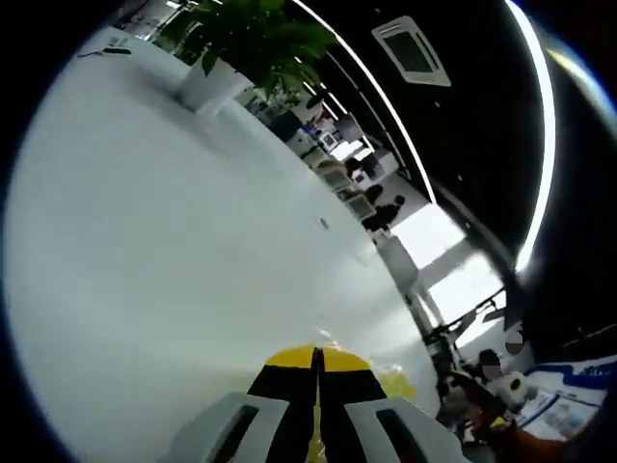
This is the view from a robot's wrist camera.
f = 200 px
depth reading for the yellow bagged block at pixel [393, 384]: 23.6cm
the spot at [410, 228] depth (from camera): 552.6cm
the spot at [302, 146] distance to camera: 285.8cm
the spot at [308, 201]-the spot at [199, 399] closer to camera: the spot at [199, 399]
